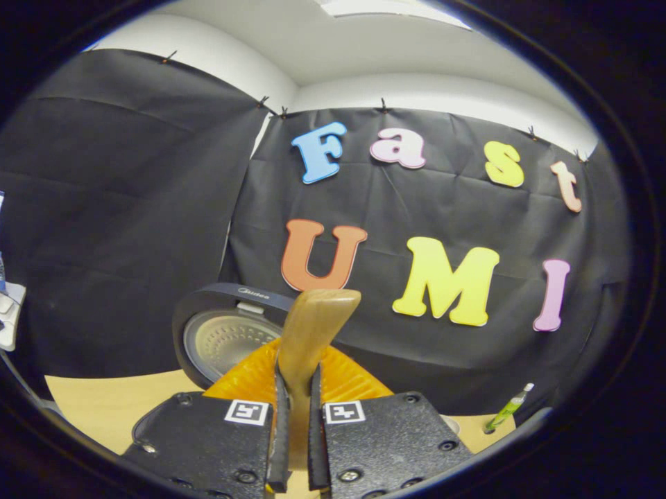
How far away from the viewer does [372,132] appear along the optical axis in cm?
91.9

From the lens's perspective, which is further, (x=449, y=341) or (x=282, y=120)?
(x=282, y=120)

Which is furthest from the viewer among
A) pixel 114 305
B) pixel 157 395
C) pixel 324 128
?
pixel 324 128

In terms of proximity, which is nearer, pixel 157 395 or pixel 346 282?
pixel 157 395

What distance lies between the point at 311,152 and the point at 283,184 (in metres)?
0.227

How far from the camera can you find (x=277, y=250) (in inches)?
34.83

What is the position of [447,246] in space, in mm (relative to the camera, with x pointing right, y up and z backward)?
(422, 15, -734)

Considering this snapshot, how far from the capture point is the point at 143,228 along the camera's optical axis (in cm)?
63.8

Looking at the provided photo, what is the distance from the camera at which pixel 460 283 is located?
2.265ft

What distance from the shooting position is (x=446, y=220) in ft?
2.467

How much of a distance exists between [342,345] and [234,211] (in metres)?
0.820

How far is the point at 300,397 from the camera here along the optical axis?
0.299 feet

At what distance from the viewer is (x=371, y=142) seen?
90.8 cm

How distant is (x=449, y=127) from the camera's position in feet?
2.667

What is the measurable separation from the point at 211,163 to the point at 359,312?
0.922 meters

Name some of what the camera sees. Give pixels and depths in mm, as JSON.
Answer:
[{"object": "wooden spoon", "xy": [311, 333], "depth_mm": 97}]

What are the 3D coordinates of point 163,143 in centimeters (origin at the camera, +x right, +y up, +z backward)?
(-69.4, 53.3, -63.5)

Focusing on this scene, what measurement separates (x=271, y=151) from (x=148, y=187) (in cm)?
65.3
